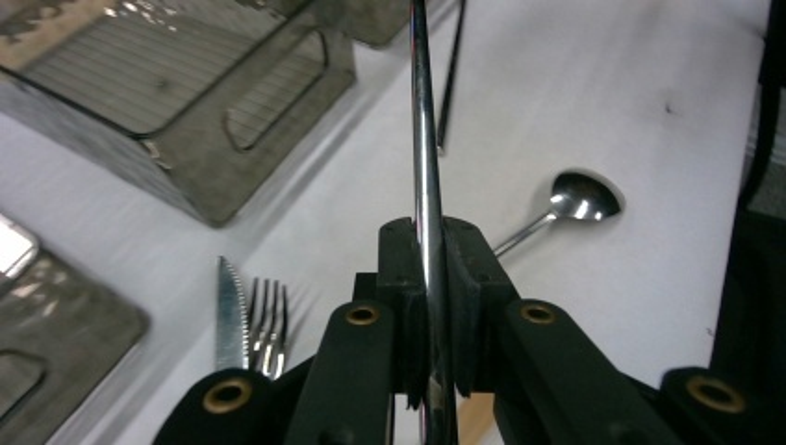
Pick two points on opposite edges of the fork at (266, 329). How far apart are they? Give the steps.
True size ≈ 1.8 cm
Edge pixels: (251, 329), (286, 329)
Size in the image = 286 - 251 = 35 px
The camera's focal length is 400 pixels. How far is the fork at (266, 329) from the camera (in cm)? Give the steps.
Depth = focal length × true size / size in the image = 400 × 1.8 / 35 = 20.6 cm
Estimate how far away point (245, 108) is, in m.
0.211
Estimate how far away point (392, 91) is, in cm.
28.4
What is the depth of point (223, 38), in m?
0.326
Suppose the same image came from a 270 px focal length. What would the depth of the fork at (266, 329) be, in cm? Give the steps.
Depth = focal length × true size / size in the image = 270 × 1.8 / 35 = 13.9 cm
